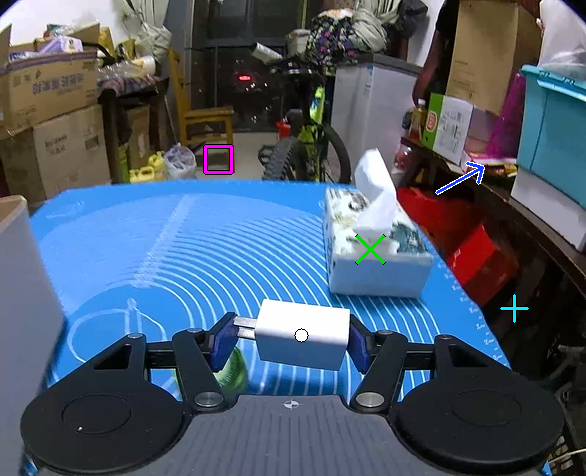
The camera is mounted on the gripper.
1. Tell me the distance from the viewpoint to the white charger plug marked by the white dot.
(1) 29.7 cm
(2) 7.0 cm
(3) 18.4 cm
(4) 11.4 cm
4
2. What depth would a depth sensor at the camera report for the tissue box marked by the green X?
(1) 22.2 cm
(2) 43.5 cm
1
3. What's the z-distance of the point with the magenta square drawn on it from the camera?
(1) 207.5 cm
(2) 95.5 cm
1
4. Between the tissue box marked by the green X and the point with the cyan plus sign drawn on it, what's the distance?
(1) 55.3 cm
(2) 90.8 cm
1
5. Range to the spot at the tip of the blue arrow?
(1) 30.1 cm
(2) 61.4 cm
2
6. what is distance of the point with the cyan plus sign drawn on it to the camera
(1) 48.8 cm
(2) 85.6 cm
1
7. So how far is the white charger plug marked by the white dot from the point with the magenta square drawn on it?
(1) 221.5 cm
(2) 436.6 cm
1
